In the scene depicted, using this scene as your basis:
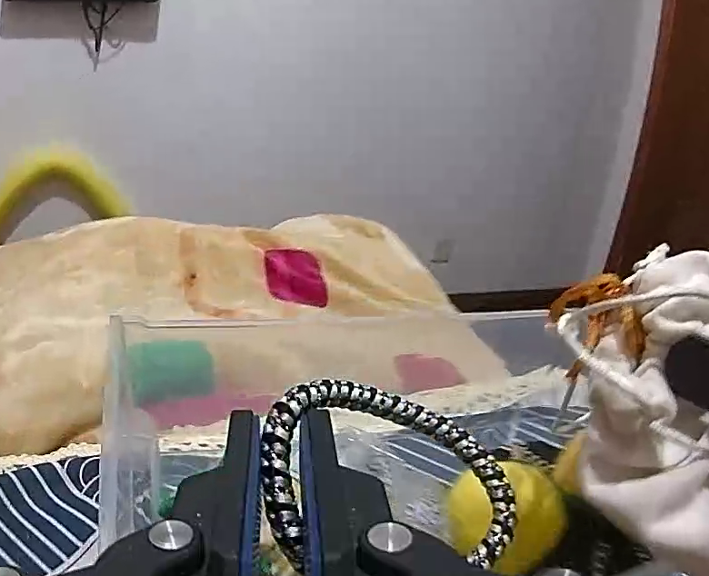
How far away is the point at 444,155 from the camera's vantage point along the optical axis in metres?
1.815

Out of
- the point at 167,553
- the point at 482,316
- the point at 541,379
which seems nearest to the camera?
the point at 167,553

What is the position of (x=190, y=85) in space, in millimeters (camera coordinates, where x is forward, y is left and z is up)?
(1373, 425, 541)

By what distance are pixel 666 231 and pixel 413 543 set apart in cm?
230.6

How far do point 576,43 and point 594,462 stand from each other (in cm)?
210.3

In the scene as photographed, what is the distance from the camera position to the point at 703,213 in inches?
71.82

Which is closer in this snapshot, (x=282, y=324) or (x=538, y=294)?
(x=282, y=324)

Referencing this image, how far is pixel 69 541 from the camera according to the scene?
8.15 inches

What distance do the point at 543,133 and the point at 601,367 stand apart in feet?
6.594

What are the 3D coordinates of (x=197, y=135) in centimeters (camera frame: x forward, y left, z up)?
(144.2, 42.0, 41.7)

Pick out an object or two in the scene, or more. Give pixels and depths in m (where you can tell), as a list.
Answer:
- clear plastic box [127, 392]
- yellow soft ball [533, 519]: 0.196 m
- pouch [692, 428]: 0.140 m
- beige blanket [145, 292]: 0.649 m

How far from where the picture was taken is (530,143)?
6.409 ft

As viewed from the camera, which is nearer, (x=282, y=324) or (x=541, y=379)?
(x=282, y=324)

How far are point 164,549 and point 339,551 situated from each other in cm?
2.7

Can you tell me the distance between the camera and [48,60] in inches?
46.22

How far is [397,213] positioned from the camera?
184.2 cm

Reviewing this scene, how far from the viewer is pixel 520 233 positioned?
6.991 feet

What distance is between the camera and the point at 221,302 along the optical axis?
689mm
